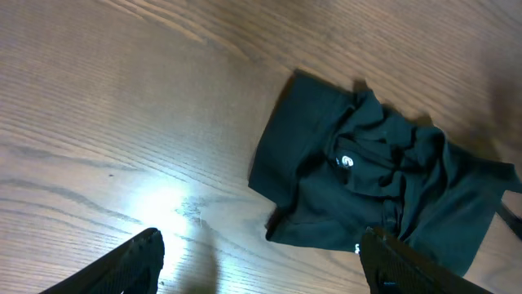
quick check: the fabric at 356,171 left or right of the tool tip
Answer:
right
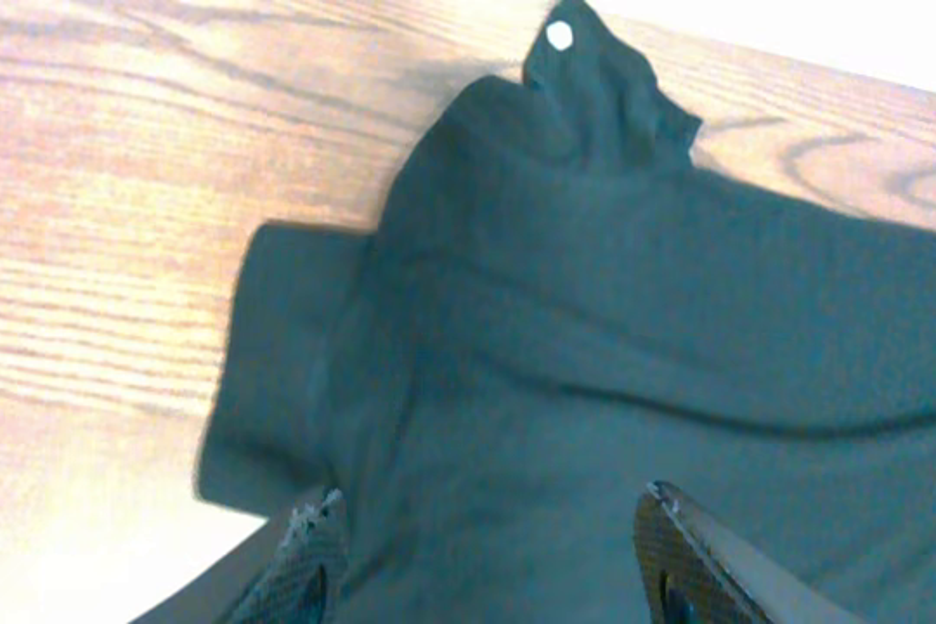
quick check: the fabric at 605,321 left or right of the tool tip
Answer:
right
